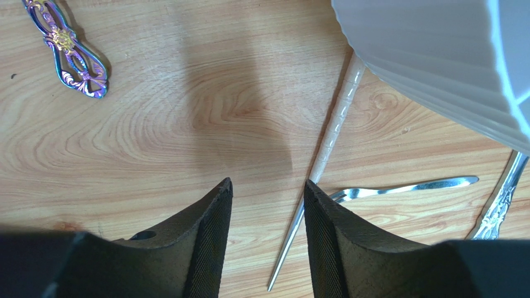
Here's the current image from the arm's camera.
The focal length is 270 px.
the iridescent spoon at (61, 42) approach depth from the fingertips: 3.0 cm.
left or right from the jaws to the iridescent spoon at (61, 42): Left.
